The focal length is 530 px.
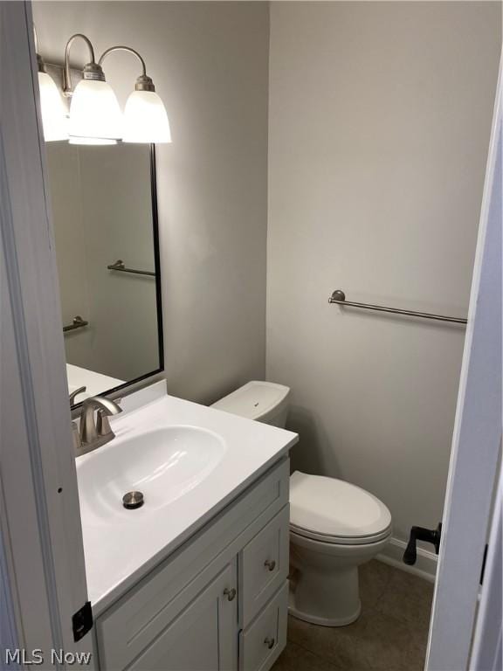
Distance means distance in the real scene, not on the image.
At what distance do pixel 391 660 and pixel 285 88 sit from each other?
211 cm

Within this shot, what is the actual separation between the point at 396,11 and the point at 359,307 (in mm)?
1021

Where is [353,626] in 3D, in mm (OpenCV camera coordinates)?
(377, 1076, 1979)

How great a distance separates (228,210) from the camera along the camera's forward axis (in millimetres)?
2002

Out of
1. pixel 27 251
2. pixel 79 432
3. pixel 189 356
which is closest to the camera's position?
pixel 27 251

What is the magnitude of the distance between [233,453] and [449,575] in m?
0.92

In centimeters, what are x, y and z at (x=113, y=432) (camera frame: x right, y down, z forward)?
(-40, 28, 153)

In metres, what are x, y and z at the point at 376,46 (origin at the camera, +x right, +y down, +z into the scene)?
(0.43, -0.99, 1.84)

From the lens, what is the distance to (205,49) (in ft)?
5.79

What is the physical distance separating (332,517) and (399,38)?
64.7 inches

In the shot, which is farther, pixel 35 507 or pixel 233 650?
pixel 233 650

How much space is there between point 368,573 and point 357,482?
37 cm

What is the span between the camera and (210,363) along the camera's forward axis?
2.06m

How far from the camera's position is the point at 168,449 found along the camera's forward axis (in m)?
1.60

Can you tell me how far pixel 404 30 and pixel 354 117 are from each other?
310mm

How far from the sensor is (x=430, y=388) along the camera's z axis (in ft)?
6.61

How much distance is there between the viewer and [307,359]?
90.2 inches

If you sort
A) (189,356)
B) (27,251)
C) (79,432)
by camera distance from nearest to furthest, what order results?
(27,251), (79,432), (189,356)

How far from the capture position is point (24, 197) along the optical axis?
606 millimetres

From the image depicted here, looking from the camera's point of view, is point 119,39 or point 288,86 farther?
point 288,86

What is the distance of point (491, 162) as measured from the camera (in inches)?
20.4

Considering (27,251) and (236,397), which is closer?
(27,251)

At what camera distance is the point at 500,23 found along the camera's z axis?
162cm
